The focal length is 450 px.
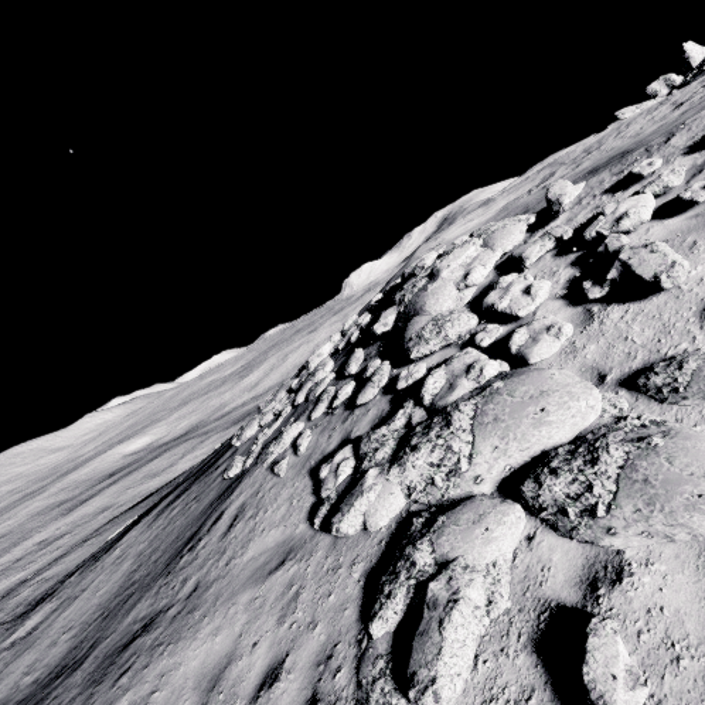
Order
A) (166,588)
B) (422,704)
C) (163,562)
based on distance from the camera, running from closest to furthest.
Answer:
1. (422,704)
2. (166,588)
3. (163,562)

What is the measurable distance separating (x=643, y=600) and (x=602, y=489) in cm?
91

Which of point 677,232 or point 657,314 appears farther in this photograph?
point 677,232

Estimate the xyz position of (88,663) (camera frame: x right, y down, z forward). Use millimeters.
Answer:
(-5537, 6543, 9972)

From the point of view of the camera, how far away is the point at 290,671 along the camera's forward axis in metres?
5.41

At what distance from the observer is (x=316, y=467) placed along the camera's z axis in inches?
362

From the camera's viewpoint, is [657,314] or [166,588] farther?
[166,588]

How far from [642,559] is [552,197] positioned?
787cm

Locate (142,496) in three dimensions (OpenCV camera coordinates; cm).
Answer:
(-3271, 2243, 7301)

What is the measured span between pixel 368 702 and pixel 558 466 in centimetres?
288

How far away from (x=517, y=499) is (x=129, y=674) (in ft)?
24.5

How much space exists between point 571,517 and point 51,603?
21701 mm

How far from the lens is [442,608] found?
424 centimetres

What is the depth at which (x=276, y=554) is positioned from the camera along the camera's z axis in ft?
25.5

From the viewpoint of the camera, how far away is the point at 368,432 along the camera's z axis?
7852 millimetres

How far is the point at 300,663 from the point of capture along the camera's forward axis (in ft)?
17.7

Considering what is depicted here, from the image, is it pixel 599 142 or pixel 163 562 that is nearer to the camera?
pixel 163 562

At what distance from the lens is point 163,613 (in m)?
9.24

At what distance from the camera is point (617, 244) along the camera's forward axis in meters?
6.86

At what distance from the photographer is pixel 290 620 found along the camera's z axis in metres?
6.15

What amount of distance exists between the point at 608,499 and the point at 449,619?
1.78 m

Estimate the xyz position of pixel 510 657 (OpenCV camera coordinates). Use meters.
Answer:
(1.33, 2.56, 3.82)

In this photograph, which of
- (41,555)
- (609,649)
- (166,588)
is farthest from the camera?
(41,555)
